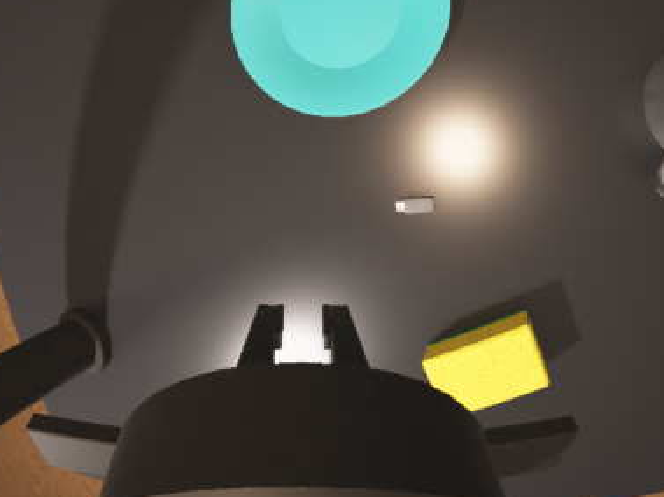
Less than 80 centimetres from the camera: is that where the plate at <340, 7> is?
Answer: yes
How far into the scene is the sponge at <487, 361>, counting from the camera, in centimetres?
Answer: The sponge at <487, 361> sits about 35.6 centimetres away.
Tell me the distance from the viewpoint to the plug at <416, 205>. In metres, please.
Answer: Its depth is about 0.373 metres.
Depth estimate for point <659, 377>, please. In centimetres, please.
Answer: It's about 34.7 centimetres away.
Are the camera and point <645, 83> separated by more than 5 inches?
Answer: yes
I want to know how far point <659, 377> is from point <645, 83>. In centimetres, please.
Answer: Roughly 25.7 centimetres in a straight line.
